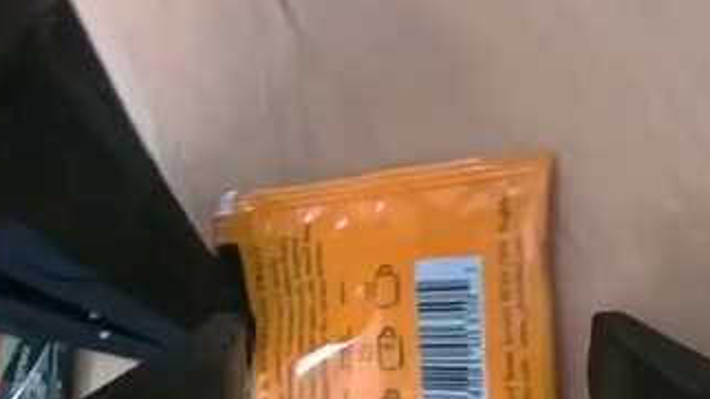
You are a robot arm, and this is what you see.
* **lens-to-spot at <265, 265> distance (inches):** 5.4
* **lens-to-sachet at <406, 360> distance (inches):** 4.6
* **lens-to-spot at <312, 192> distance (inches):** 5.2
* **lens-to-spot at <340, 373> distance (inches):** 4.9
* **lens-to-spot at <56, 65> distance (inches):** 4.3
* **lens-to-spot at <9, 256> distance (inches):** 4.7
